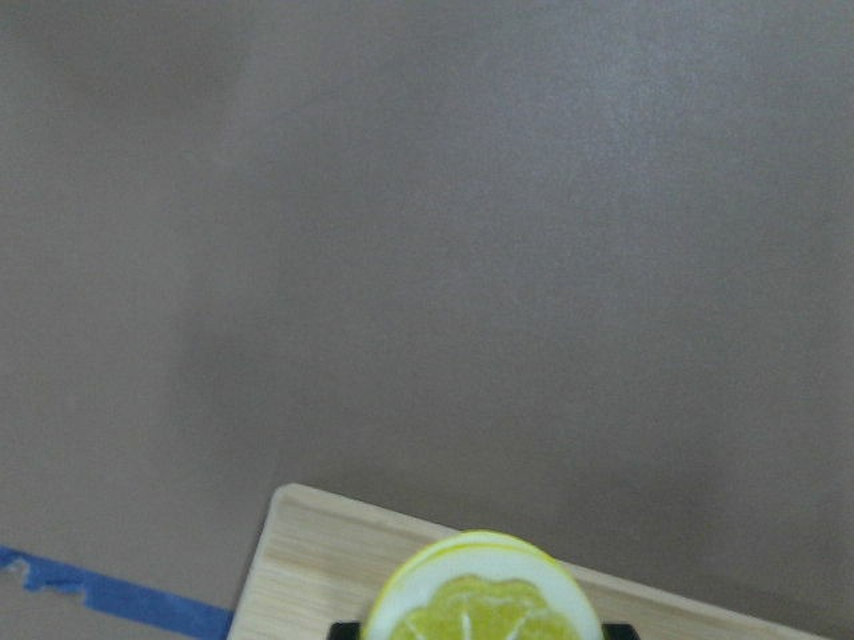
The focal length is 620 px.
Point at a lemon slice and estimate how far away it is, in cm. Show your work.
Pixel: (478, 586)
Opposite edges: (386, 585), (577, 585)
Span in pixels = 577 - 386 = 191 px
Real span ≈ 4.1 cm
Distance = focal length × real span / span in pixels = 620 × 4.1 / 191 = 13.3 cm
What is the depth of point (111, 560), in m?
0.190
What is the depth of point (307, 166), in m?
0.216
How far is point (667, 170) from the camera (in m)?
0.219
